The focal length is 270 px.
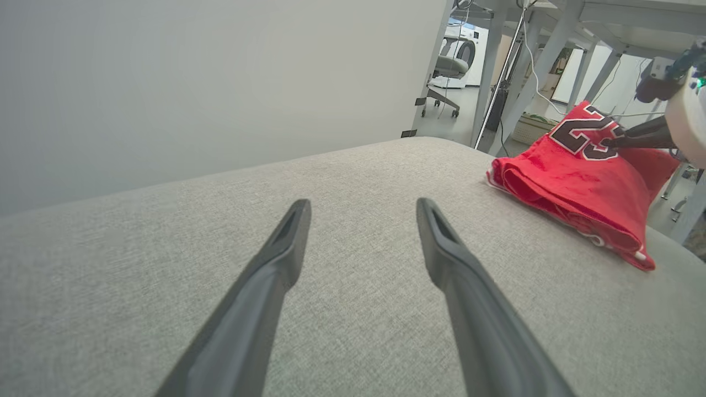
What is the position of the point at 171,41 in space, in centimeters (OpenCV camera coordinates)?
(-25.6, -20.8, 37.0)

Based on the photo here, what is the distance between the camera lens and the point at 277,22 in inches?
17.28

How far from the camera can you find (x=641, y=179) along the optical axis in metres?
0.285

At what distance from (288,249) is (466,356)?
54mm

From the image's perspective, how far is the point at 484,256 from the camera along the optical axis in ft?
0.742

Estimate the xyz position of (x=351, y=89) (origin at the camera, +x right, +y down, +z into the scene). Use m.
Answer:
(-0.001, -0.218, 0.591)

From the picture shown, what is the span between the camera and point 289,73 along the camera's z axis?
0.494 metres

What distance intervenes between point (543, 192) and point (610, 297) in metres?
0.125

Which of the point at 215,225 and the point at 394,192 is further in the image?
the point at 394,192

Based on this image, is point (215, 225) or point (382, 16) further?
point (382, 16)

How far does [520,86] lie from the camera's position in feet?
3.694

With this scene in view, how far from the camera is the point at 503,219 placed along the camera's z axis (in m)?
0.286

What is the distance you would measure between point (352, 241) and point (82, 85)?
0.417 m

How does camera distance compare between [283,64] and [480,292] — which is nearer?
[480,292]

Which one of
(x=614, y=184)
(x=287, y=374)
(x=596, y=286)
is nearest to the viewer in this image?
(x=287, y=374)

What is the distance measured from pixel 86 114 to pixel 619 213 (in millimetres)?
662

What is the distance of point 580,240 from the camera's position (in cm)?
27.8

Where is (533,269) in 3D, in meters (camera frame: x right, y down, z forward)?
(0.153, 0.069, 0.223)

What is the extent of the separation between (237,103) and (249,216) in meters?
0.318

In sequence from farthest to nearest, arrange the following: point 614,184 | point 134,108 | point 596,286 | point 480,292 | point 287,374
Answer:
point 134,108, point 614,184, point 596,286, point 287,374, point 480,292

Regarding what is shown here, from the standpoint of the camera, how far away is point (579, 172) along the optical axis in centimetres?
30.7

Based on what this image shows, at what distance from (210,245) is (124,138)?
33.8 cm

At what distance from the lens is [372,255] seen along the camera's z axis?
0.668ft
